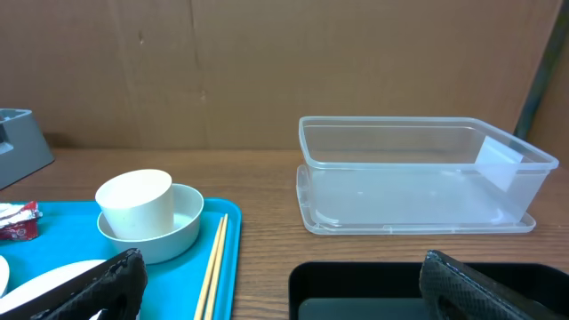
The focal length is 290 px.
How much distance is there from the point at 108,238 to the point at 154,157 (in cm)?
31.9

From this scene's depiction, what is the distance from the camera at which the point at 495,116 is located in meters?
0.613

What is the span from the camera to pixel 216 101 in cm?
59.5

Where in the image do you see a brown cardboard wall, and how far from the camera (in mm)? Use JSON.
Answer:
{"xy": [268, 62], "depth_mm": 561}

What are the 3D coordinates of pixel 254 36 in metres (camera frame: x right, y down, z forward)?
(-0.051, -0.230, 0.539)

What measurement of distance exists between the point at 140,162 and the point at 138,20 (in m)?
0.269

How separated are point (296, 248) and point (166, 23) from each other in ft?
1.507

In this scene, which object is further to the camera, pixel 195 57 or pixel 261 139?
pixel 261 139

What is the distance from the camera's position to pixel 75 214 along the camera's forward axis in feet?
1.366

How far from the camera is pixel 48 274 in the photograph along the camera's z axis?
0.846ft

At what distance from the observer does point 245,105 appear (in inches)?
23.62

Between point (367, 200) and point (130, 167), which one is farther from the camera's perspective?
point (130, 167)

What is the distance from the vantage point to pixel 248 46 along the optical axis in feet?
1.797

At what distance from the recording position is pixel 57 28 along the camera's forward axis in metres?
0.530

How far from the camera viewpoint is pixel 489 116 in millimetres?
613

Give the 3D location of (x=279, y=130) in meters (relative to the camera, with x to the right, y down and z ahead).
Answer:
(-0.005, -0.062, 0.625)

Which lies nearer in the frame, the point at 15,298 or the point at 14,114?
the point at 15,298

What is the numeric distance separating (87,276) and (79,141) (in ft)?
2.287
